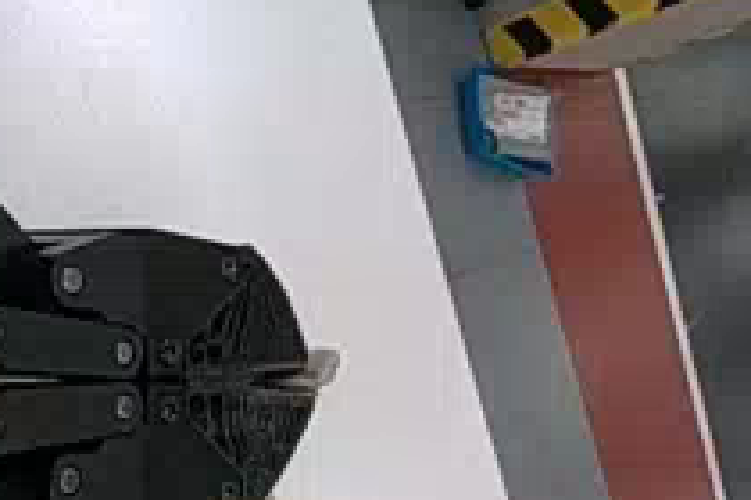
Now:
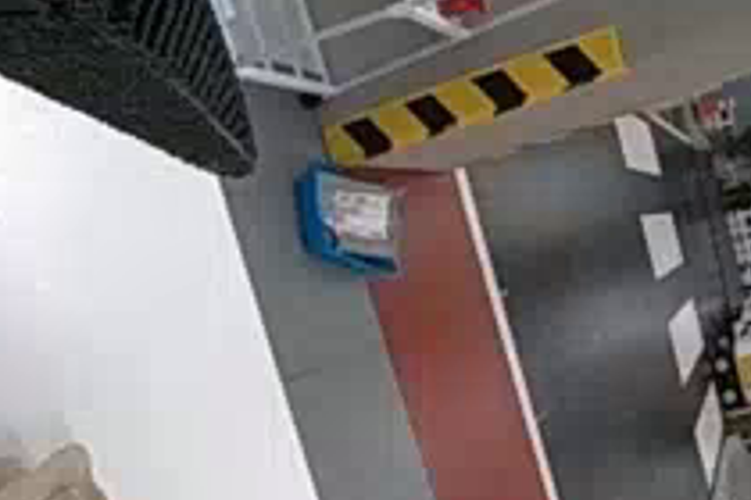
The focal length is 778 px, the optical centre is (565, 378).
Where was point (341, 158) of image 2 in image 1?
[502, 60]
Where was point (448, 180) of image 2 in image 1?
[607, 80]
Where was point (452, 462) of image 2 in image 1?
[601, 365]
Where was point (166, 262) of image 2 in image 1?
[348, 164]
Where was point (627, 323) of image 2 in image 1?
out of view
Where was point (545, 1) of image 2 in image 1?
out of view
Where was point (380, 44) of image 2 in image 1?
out of view
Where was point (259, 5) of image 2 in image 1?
out of view
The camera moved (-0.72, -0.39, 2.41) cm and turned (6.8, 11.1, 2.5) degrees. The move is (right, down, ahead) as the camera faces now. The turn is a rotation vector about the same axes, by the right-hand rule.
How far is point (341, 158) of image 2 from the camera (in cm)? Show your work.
Same point in image 1: (502, 60)
Lens distortion: small
With the camera's turn undone = (502, 60) rotated by (-6.8, -11.1, -2.5) degrees = (340, 160)
Disparity in y = 160 - 158 = 2 px, too small to triangulate
Depth by eye ≈ 202.1 cm
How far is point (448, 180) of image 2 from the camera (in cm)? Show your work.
Same point in image 1: (607, 80)
Lens distortion: small
With the camera's turn undone = (607, 80) rotated by (-6.8, -11.1, -2.5) degrees = (446, 181)
Disparity in x = 446 - 448 = -2 px, too small to triangulate
Depth by eye ≈ 277.6 cm
